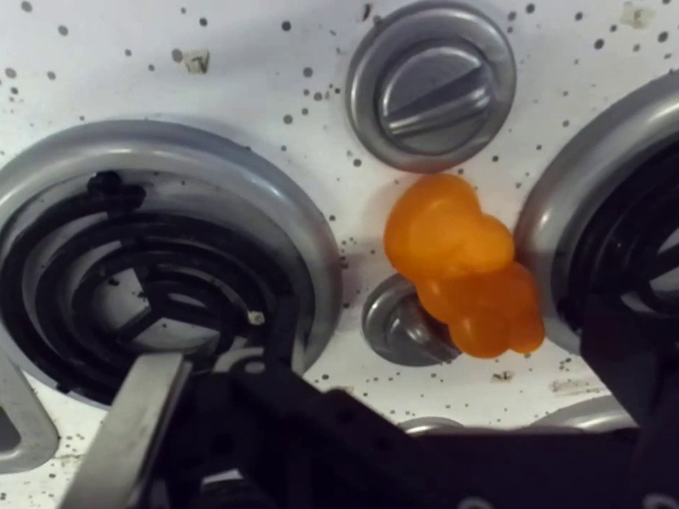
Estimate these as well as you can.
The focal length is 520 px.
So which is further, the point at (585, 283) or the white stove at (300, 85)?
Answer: point at (585, 283)
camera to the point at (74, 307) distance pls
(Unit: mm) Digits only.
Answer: 186
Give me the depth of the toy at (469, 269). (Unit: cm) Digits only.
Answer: 17.3
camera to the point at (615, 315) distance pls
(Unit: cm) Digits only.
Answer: 14.1
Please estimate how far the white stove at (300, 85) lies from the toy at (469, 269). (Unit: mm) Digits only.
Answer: 81
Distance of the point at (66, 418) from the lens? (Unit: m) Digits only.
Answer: 0.240
